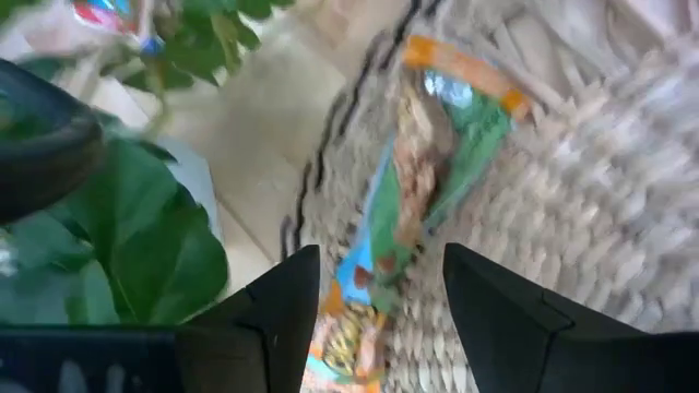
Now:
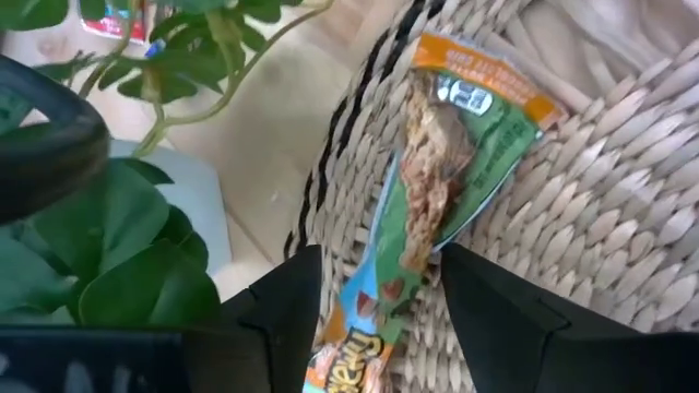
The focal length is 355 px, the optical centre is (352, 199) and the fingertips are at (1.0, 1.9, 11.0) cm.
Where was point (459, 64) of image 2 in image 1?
[443, 62]
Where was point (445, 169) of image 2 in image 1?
[431, 154]
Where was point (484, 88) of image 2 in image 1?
[465, 83]
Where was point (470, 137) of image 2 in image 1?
[453, 125]
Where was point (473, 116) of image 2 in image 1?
[456, 107]
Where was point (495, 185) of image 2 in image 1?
[476, 169]
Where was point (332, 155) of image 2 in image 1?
[330, 143]
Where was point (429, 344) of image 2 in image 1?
[416, 318]
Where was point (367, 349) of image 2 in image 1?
[363, 318]
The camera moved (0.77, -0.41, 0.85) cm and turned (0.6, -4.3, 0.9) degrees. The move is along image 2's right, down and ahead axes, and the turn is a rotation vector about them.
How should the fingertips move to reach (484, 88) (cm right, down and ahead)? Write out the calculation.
Match in image 1: (465, 83)
Lens distortion: small
With the camera's turn undone = (465, 83) rotated by (-0.6, 4.3, -0.9) degrees = (493, 82)
Parallax in x = 493 - 484 = 9 px, too small to triangulate
Estimated depth ≈ 10.0 cm
Right of the camera = (x - centre x) × depth / focal length = (484 - 352) × 10.0 / 355 = 3.7 cm
Down from the camera = (y - centre y) × depth / focal length = (88 - 199) × 10.0 / 355 = -3.1 cm
From the fingertips = (right, down, depth) - fingertips = (3.7, -3.1, 10.0) - (1.0, 1.9, 11.0) = (2.7, -5.0, -1.0) cm
Would the fingertips close on that exact spot? no
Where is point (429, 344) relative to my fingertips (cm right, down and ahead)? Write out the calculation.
Match in image 1: (416, 318)
Lens distortion: small
With the camera's turn undone = (416, 318) rotated by (-0.6, 4.3, -0.9) degrees = (446, 323)
Parallax in y = 323 - 344 = -21 px
Pixels from centre = 323 - 199 = 124 px
Depth = (focal length × move down - pixels from centre × move ahead) / parallax = (355 × (-0.41) - 124 × 0.85) / (-21) = (-145.55 - 105.4) / (-21) = -250.95 / (-21) = 11.9 cm
Right of the camera = (x - centre x) × depth / focal length = (429 - 352) × 11.9 / 355 = 2.6 cm
Down from the camera = (y - centre y) × depth / focal length = (344 - 199) × 11.9 / 355 = 4.9 cm
From the fingertips = (right, down, depth) - fingertips = (2.6, 4.9, 11.9) - (1.0, 1.9, 11.0) = (1.6, 3.0, 0.9) cm
Would the fingertips close on that exact spot? no
